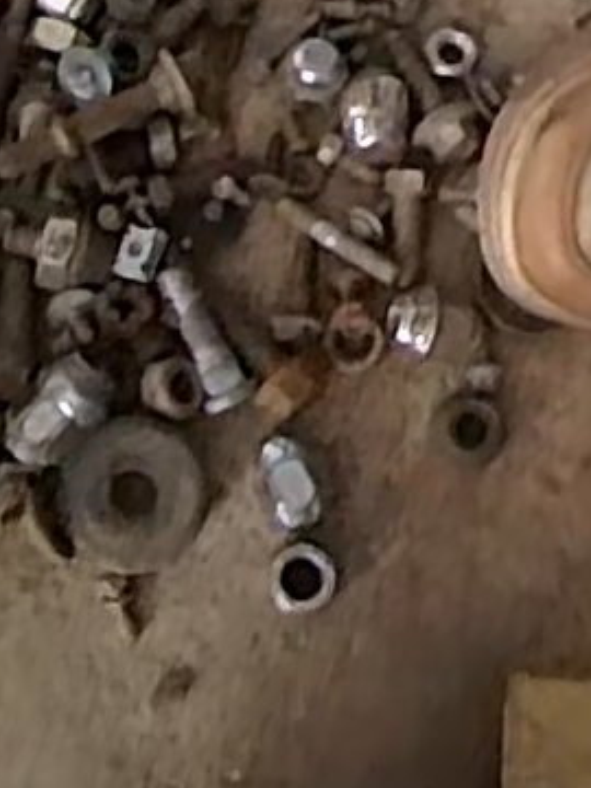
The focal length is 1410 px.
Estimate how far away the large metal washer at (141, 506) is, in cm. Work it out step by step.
Edges: (132, 416), (132, 576)
Real size ≈ 4.8 cm
Apparent size = 576 − 416 = 160 px
Distance from the camera = focal length × real size / apparent size = 1410 × 4.8 / 160 = 42.3 cm
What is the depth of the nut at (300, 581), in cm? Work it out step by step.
Edges: (303, 539), (303, 614)
Real size ≈ 2.2 cm
Apparent size = 614 − 539 = 75 px
Distance from the camera = focal length × real size / apparent size = 1410 × 2.2 / 75 = 41.4 cm
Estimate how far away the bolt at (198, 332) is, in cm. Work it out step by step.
Edges: (177, 265), (233, 409)
Real size ≈ 4.7 cm
Apparent size = √((233 − 177)² + (409 − 265)²) = 155 px
Distance from the camera = focal length × real size / apparent size = 1410 × 4.7 / 155 = 42.8 cm
